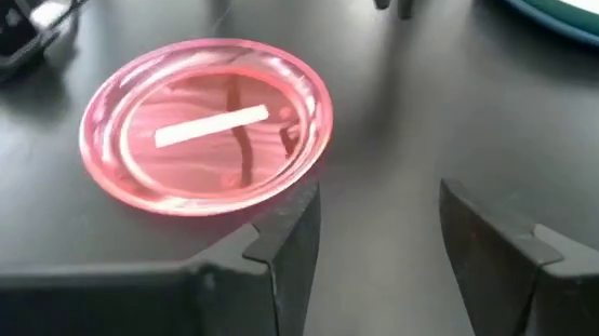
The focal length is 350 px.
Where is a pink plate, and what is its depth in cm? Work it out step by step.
Location: (205, 129)
Endpoints: (80, 127), (332, 127)
Size in pixels = 332 - 80 = 252 px
Real size ≈ 16.2 cm
Distance from the camera = focal length × real size / size in pixels = 350 × 16.2 / 252 = 22.5 cm
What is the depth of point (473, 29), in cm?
37.9
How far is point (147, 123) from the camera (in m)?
0.240
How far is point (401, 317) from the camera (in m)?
0.179
